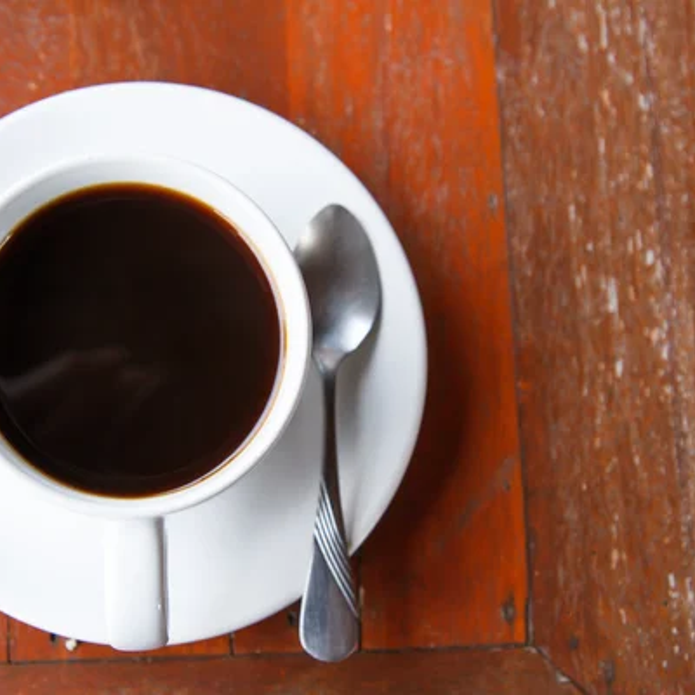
Give me the range from the camera to the spoon handle @ (329, 560).
Options: 333 mm | 225 mm
333 mm
How far is the metal spoon @ (332, 344) from me, looking through this camera?
Options: 340 mm | 208 mm
340 mm
Tell me the distance from the viewpoint to point (18, 6).
Options: 187 mm | 767 mm | 379 mm
379 mm
depth of the white saucer @ (205, 537)
Options: 83 mm | 168 mm | 339 mm
339 mm
Which is more close to camera, the white coffee cup @ (131, 513) or point (605, 99)?
Options: the white coffee cup @ (131, 513) | point (605, 99)
the white coffee cup @ (131, 513)
Tell me how far into the scene point (430, 558) sits, measured from the camera.
Options: 225 mm | 630 mm | 377 mm
377 mm
If I drew a straight line from the metal spoon @ (332, 344) to the spoon handle @ (329, 560), how long would it be?
Options: 91 mm | 146 mm | 57 mm
57 mm
Estimate the distance between the camera and point (240, 516).
Options: 111 mm | 340 mm | 595 mm | 194 mm
340 mm
